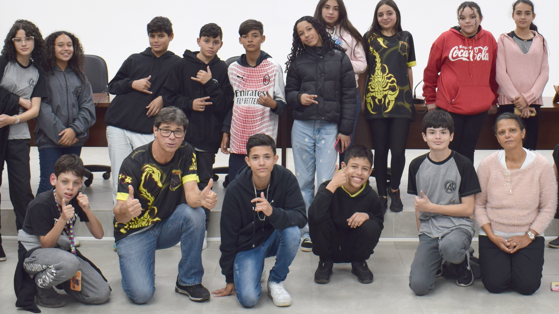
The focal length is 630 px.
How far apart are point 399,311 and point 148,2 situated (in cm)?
477

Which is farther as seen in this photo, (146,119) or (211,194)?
(146,119)

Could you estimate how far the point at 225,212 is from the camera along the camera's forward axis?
282 centimetres

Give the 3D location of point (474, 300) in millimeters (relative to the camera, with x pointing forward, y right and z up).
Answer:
(2832, 885, -652)

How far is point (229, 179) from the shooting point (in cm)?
401

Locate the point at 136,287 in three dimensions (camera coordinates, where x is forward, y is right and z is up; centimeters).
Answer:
(287, -62, -56)

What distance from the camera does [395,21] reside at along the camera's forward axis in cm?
365

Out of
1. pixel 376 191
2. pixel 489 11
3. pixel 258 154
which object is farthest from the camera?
pixel 489 11

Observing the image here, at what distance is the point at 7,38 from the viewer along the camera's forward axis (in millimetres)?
3487

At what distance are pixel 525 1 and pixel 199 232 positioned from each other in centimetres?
223

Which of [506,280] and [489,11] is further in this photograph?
[489,11]

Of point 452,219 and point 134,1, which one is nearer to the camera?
point 452,219

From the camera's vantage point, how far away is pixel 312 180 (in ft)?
12.0

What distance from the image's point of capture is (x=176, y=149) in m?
2.98

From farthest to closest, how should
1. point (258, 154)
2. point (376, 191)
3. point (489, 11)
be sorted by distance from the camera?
point (489, 11), point (376, 191), point (258, 154)

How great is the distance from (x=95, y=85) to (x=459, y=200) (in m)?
3.36

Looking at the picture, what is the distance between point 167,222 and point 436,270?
1264 mm

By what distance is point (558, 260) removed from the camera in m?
3.36

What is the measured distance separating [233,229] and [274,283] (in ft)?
1.07

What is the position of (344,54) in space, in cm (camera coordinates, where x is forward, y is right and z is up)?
(354, 37, 58)

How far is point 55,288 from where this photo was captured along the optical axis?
3.00m

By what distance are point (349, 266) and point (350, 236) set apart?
1.04 ft

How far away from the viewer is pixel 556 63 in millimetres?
6377
